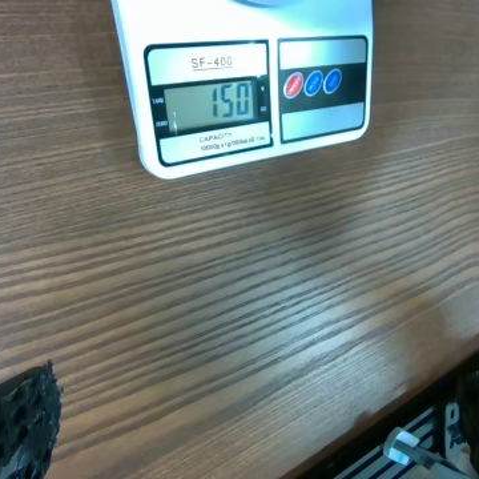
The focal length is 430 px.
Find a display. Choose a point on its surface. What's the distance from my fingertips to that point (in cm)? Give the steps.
Where the fingertips would meet: at (265, 393), depth ~ 9.5 cm
Display: at (205, 105), depth ~ 21.2 cm
Forward = object depth - fingertip depth = 21.2 - 9.5 = 11.7 cm
Right of the fingertips ~ -3.1 cm
Down from the fingertips ~ -10.0 cm
Straight-line distance = sqrt(forward**2 + right**2 + down**2) = sqrt(11.7**2 + (-3.1)**2 + (-10.0)**2) = 15.7 cm
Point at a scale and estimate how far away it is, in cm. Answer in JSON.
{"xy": [249, 71], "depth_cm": 21.9}
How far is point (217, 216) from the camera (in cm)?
24.9
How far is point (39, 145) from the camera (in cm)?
19.1
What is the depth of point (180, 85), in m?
0.201
